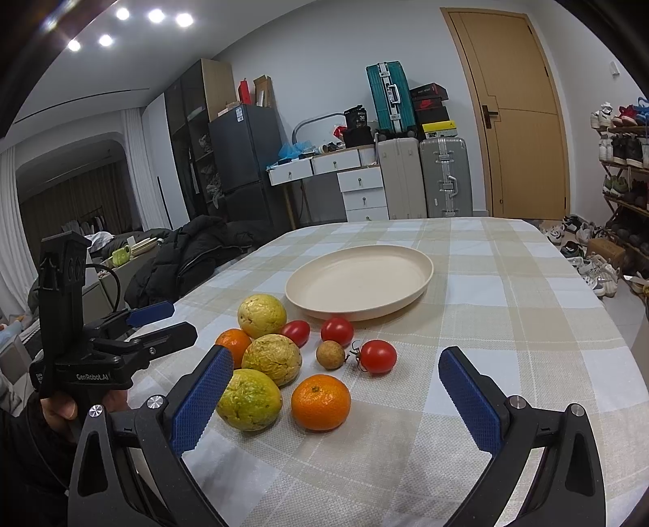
How far into the scene is the small brown longan at 331,355, counting from the camera, in cm?
=> 21.3
Which has more distance from the camera: the cream plate at 422,264 or the yellow-green passion fruit at 250,399?
=> cream plate
How far does pixel 393,162 lie from the point of view of this shot, in cm?
=> 175.9
Farther one, pixel 293,478 or pixel 207,399?
=> pixel 293,478
